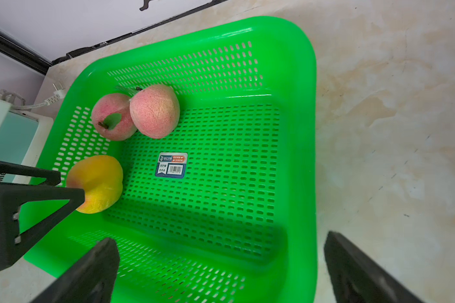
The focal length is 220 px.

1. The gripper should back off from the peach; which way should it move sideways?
right
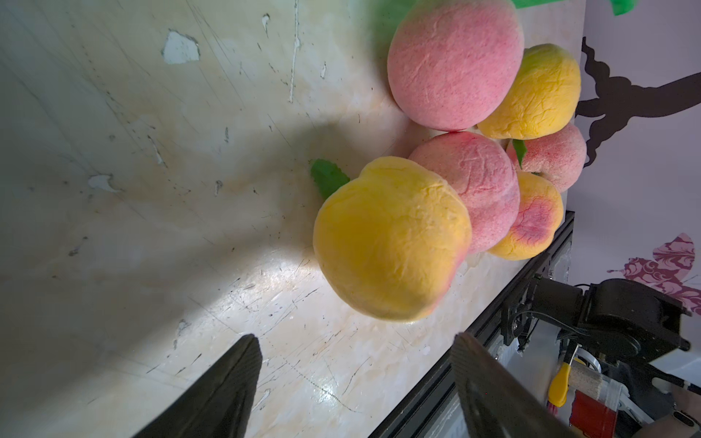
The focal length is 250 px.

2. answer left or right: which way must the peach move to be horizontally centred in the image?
left
